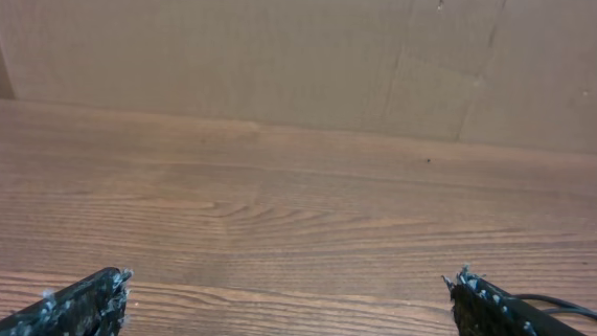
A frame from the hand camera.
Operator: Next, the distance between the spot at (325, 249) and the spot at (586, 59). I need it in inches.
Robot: about 22.5 inches
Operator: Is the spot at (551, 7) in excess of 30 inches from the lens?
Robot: no
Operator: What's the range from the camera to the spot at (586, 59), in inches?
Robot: about 22.5 inches
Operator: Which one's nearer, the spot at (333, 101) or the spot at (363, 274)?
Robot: the spot at (363, 274)
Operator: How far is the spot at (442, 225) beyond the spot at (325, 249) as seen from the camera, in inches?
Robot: about 2.2 inches
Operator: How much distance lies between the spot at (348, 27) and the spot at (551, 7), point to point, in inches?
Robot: about 12.6 inches
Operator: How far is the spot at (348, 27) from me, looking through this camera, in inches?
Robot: about 21.7 inches
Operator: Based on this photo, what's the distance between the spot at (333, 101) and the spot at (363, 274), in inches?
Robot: about 14.1 inches
